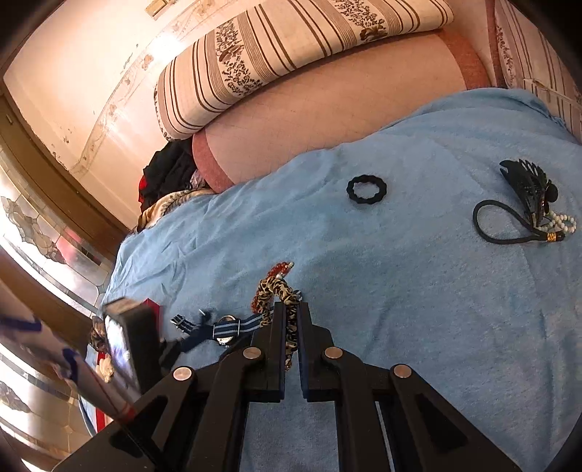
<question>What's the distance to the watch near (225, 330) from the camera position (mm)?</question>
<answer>257</answer>
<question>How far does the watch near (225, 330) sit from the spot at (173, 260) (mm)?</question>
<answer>280</answer>
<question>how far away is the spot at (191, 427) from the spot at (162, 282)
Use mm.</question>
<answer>452</answer>
